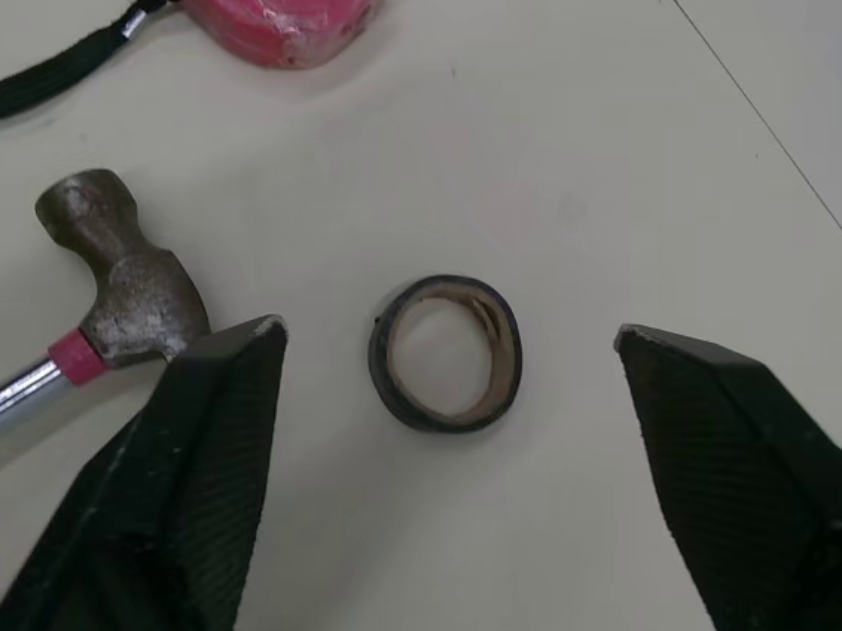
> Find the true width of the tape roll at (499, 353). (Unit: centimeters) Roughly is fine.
about 4 cm
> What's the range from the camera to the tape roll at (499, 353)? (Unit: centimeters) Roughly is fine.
about 16 cm
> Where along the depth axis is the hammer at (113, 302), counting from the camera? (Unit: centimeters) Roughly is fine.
about 13 cm
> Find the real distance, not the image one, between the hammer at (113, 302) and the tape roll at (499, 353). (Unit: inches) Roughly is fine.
about 4 in
